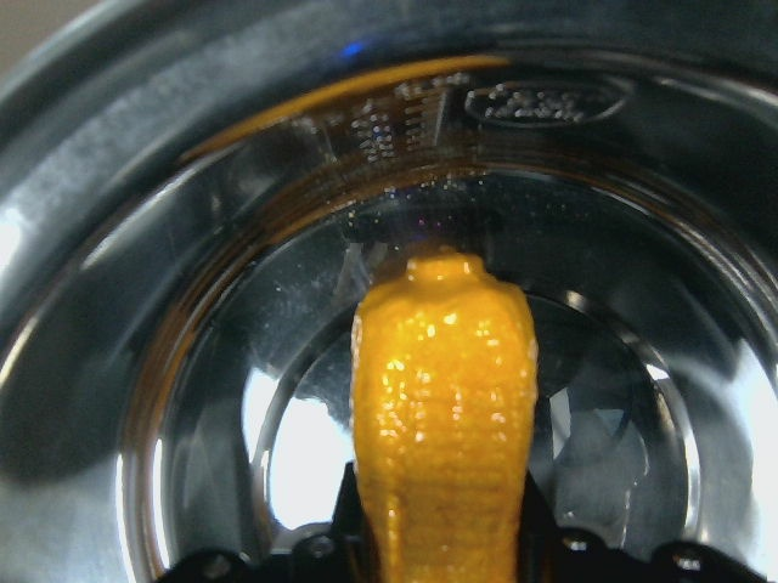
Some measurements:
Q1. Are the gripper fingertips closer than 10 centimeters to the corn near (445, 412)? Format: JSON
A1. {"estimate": true}

